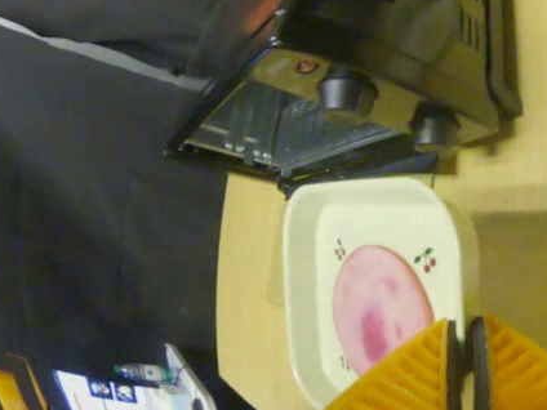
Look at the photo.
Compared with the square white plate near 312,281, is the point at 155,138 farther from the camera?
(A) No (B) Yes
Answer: (B)
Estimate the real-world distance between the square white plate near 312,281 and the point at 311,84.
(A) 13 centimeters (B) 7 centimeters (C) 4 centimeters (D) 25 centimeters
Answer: (A)
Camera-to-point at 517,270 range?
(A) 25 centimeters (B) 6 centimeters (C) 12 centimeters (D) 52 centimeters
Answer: (A)
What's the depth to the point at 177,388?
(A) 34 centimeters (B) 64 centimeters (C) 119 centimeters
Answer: (C)
